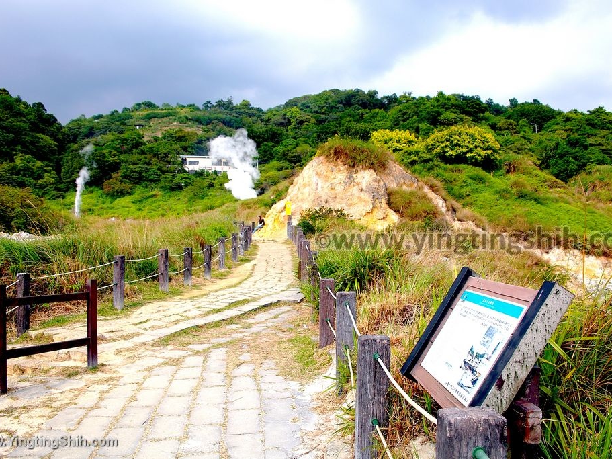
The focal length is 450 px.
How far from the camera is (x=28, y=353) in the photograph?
14.0ft

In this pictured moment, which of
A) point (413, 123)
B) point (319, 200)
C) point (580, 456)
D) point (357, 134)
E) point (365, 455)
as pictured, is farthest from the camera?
point (413, 123)

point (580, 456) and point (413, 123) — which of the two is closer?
point (580, 456)

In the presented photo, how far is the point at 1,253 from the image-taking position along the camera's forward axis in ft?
23.3

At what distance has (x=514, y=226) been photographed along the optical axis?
2416 cm

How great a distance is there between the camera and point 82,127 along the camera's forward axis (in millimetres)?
66485

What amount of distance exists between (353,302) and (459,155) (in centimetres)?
3292

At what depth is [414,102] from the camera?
49.8m

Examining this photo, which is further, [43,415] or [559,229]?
[559,229]

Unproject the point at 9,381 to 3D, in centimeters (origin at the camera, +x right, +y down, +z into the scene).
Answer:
(-288, 148, 440)

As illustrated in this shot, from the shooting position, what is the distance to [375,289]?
5476 mm

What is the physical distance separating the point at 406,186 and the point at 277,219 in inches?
264

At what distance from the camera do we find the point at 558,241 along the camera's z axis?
1949cm

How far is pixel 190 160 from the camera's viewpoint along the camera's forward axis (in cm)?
6415

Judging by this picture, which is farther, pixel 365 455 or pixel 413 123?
pixel 413 123

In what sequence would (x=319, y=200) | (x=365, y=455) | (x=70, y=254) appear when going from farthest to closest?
(x=319, y=200) > (x=70, y=254) > (x=365, y=455)

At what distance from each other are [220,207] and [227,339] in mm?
32938

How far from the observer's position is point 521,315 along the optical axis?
178 cm

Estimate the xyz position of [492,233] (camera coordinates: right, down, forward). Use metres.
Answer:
(8.29, 0.18, 19.96)

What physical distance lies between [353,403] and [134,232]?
8.74m

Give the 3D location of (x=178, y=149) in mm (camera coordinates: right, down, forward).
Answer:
(-16944, -10617, 59902)

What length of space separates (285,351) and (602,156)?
3699cm

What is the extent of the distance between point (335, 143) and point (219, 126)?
6103 centimetres
